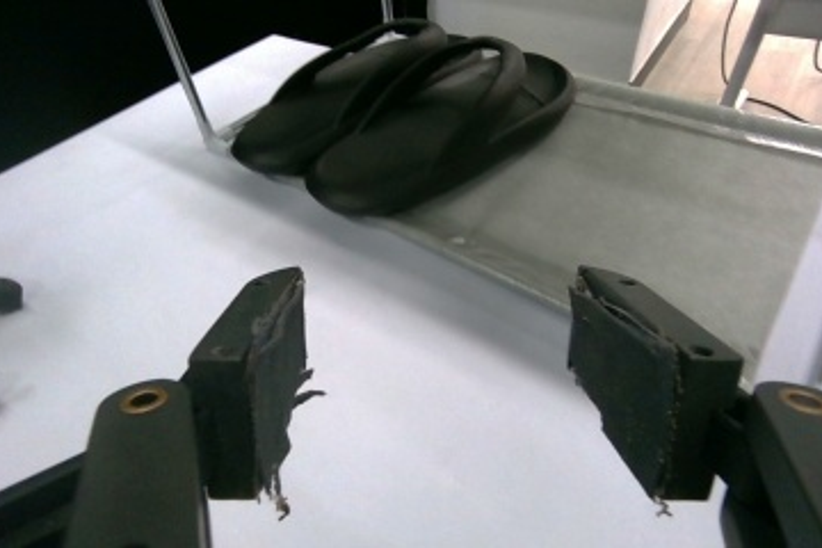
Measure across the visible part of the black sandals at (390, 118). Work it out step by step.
True size ≈ 22.3 cm
Edges: (278, 175), (523, 52)
Apparent size = √((523 - 278)² + (175 - 52)²) = 274 px
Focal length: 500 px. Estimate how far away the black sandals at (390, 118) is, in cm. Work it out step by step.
Distance = focal length × true size / apparent size = 500 × 22.3 / 274 = 40.7 cm
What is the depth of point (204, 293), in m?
0.337
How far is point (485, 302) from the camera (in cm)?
30.5
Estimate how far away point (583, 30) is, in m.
1.125
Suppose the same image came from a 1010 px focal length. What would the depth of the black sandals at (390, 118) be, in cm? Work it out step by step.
Distance = focal length × true size / apparent size = 1010 × 22.3 / 274 = 82.2 cm
